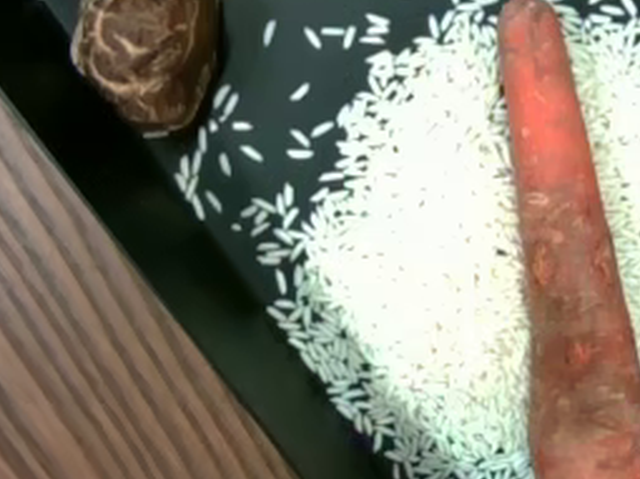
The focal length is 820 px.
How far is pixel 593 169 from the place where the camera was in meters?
0.21

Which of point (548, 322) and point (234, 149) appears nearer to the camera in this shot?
point (548, 322)

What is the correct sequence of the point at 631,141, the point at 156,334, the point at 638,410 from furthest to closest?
the point at 156,334 → the point at 631,141 → the point at 638,410

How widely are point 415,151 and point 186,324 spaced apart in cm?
7.7

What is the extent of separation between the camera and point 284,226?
0.776 feet

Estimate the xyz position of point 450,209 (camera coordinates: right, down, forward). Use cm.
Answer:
(3.7, -0.9, 23.1)

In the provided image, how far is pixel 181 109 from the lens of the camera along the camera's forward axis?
0.22m

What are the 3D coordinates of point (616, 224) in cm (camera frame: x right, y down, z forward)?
(8.7, -0.5, 22.9)

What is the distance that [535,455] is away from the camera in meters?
0.22

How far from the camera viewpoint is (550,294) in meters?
0.21

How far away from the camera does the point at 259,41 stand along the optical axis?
0.23 m

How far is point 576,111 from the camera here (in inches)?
8.16

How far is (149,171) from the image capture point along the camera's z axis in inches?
9.20

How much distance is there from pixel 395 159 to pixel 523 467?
0.10 m

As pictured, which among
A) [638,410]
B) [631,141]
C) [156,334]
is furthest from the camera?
[156,334]

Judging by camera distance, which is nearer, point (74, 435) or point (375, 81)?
point (375, 81)

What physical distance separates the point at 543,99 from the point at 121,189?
108mm

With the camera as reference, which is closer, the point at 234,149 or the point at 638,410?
the point at 638,410

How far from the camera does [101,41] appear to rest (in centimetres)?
20.6

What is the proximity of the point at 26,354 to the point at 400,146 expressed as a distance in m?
0.12

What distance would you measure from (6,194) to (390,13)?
11.4cm

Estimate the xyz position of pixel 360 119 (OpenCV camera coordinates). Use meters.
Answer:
(0.012, -0.033, 0.230)

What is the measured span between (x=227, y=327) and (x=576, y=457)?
99mm
